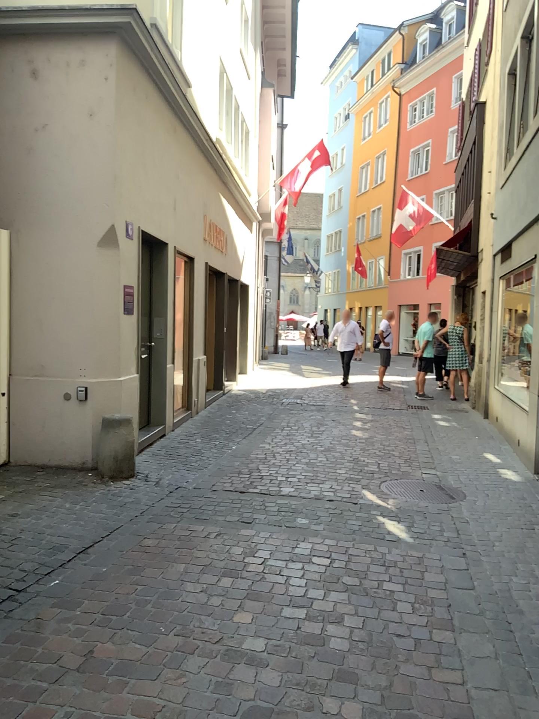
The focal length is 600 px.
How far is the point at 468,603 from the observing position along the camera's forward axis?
10.3ft

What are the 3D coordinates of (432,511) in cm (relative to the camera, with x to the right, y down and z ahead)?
(125, 119, 465)

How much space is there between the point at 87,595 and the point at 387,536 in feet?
6.57

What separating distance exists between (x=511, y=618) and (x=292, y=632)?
1.13 metres

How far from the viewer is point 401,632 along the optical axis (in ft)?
9.21

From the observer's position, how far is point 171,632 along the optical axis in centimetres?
269

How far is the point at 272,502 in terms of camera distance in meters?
4.72

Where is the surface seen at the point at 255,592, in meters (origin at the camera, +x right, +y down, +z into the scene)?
(-0.08, 1.22, 3.13)

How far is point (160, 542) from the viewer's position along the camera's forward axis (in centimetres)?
378

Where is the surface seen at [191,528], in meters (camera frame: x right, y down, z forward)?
(-0.54, 1.15, 4.07)

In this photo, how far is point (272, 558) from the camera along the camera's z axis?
359 cm

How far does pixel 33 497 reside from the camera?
4.65 metres

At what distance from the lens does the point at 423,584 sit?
334 cm

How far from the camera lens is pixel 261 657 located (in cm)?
253
